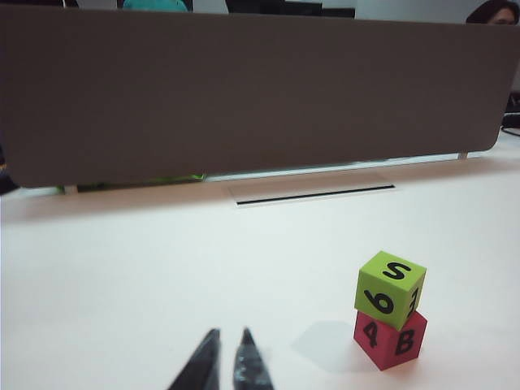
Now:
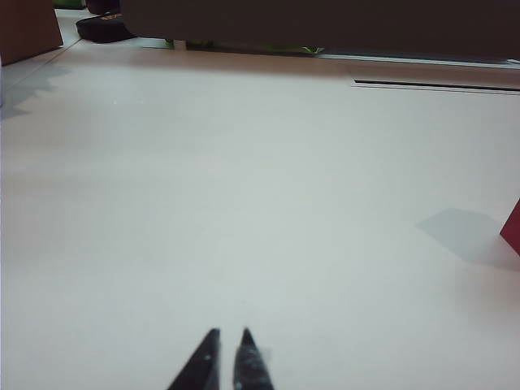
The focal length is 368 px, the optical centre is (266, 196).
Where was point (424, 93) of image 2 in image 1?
[295, 205]
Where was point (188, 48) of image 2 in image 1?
[79, 191]
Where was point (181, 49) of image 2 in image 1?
[72, 193]
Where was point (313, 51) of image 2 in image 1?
[199, 177]
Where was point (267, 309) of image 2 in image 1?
out of view
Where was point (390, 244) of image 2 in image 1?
[272, 373]
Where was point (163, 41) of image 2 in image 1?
[54, 188]
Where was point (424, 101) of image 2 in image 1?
[295, 213]
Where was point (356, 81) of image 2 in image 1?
[238, 203]
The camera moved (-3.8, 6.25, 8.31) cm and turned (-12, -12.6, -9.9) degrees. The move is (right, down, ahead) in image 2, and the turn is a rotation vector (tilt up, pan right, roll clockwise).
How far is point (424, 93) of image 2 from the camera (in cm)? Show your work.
Match in image 1: (295, 205)
Lens distortion: small
With the camera's turn undone = (295, 205) rotated by (12, 12.6, 9.9) degrees = (385, 138)
Parallax in y = 138 − 93 = 45 px
Pixels from centre = 138 − 196 = -58 px
Depth = (focal length × move down − pixels from centre × move ahead) ÷ parallax = (368 × 6.25 − (-58) × 8.31) ÷ 45 = (2300 − (-481.98)) ÷ 45 = 2781.98 ÷ 45 = 61.8 cm
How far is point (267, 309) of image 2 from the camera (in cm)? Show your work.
Match in image 1: out of view, so can't triangulate
Estimated depth ≈ 25.3 cm
